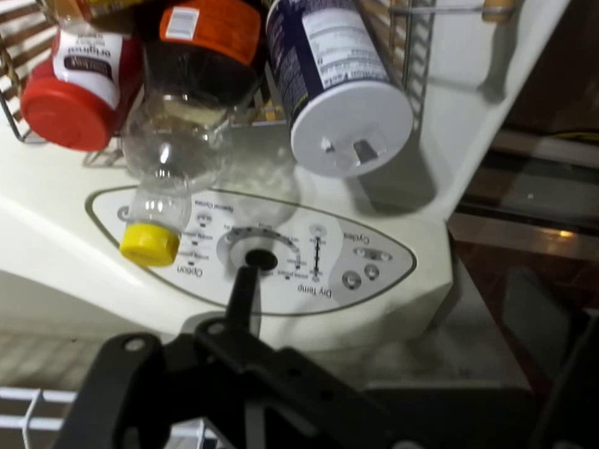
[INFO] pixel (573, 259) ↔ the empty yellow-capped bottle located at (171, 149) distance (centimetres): 182.5
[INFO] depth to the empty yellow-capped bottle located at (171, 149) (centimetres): 31.6
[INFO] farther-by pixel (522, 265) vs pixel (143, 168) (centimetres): 145.3
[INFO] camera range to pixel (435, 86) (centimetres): 48.4
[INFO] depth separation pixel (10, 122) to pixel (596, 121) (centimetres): 116.1
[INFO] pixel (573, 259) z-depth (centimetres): 173.9
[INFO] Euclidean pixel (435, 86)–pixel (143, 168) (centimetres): 32.2
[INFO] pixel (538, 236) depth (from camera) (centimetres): 167.6
